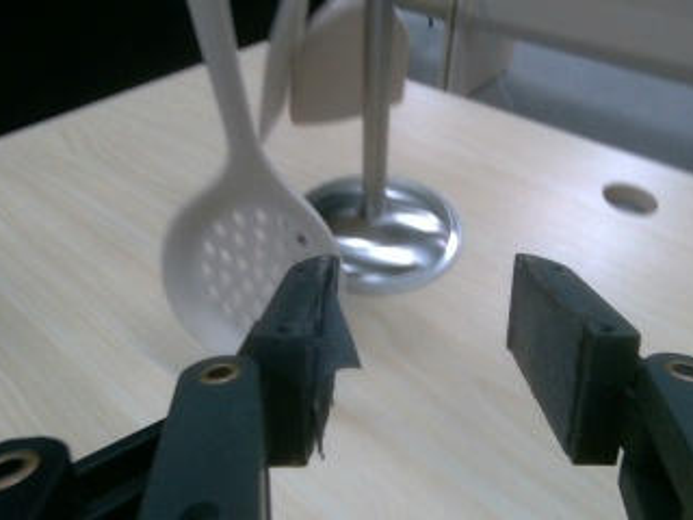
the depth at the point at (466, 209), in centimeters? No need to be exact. Roughly 41 centimeters.
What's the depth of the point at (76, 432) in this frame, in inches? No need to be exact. 11 inches or so.
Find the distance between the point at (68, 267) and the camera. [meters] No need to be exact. The depth is 0.37 meters.
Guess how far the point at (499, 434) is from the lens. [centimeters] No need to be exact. About 26 centimeters from the camera.
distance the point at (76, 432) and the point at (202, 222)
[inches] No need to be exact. Best guess: 6 inches.
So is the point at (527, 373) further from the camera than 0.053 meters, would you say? Yep.
